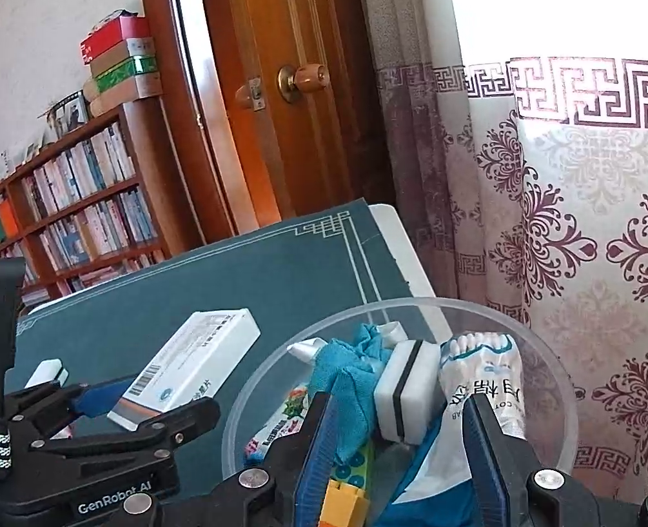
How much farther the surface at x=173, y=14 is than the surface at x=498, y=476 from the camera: 111.7 cm.
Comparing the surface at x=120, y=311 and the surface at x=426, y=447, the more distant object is the surface at x=120, y=311.
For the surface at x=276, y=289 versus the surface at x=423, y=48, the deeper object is the surface at x=423, y=48.
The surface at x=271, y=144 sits 65.8 cm from the camera.
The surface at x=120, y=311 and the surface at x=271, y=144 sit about 36.2 cm from each other.
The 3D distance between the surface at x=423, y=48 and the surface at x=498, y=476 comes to 84.5 cm.
